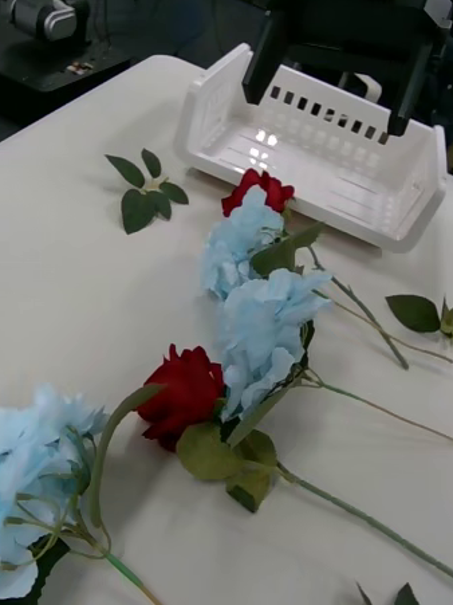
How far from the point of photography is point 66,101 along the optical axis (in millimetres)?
2239

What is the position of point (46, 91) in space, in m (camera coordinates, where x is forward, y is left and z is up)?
(2.105, 0.716, 0.837)

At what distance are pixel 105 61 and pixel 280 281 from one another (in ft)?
7.870

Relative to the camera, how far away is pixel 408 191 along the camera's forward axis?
86.4cm

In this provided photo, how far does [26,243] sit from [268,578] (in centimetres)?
41.0

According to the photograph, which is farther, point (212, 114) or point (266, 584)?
point (212, 114)

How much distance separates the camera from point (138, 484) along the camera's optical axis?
40.4cm

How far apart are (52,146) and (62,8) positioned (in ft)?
6.410

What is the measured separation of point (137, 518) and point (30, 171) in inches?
18.43

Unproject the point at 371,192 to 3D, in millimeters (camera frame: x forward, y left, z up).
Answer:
(876, -241, 182)

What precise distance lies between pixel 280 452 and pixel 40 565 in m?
0.224

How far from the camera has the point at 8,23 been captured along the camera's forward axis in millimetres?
2480

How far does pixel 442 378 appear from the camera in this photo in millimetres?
598

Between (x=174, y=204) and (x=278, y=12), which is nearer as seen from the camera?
(x=278, y=12)

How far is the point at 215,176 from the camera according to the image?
2.446ft

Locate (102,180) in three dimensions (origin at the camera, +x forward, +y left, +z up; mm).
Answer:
(699, 163, 161)

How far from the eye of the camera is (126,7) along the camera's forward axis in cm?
357.3

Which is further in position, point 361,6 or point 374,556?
point 374,556

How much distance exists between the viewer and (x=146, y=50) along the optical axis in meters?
3.116

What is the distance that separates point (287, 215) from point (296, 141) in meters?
0.251

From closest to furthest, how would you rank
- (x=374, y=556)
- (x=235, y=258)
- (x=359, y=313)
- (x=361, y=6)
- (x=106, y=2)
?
(x=361, y=6) → (x=374, y=556) → (x=235, y=258) → (x=359, y=313) → (x=106, y=2)

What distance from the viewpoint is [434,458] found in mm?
508

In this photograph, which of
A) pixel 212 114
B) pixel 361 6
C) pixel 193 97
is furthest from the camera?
pixel 212 114
